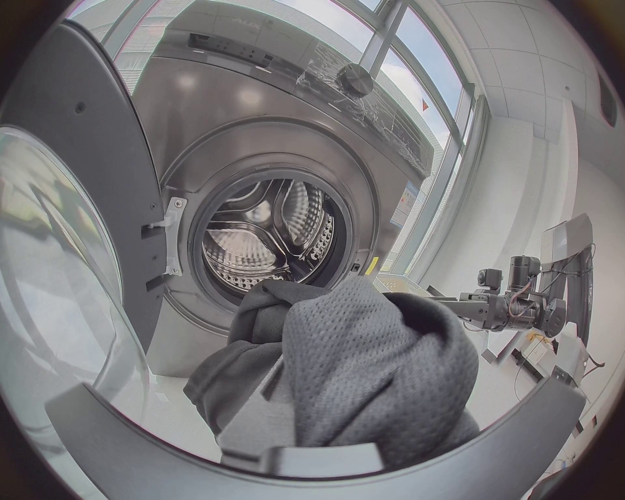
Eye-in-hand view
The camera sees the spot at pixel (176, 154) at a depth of 16.7 cm.
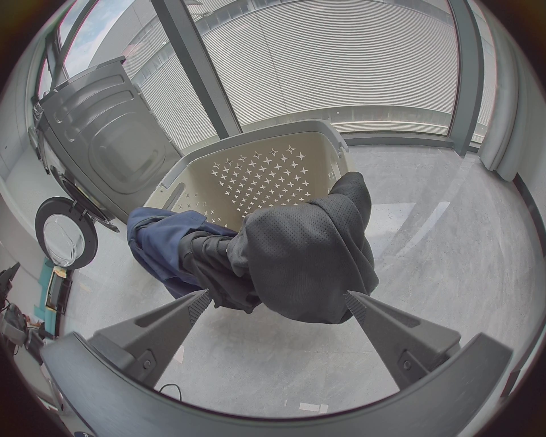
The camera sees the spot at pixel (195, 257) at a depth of 18.1 cm.
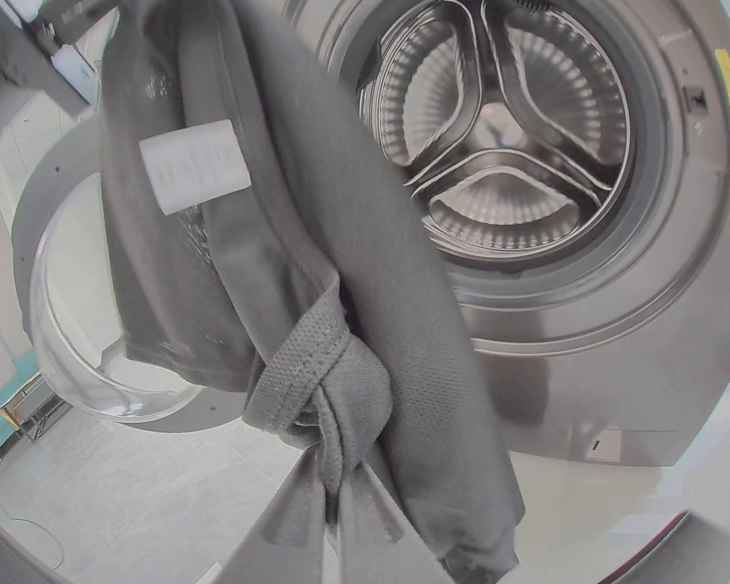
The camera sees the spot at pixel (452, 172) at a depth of 48.6 cm.
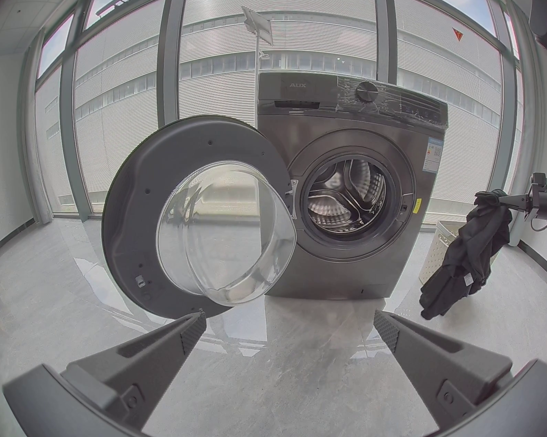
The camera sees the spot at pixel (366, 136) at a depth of 45.0 cm.
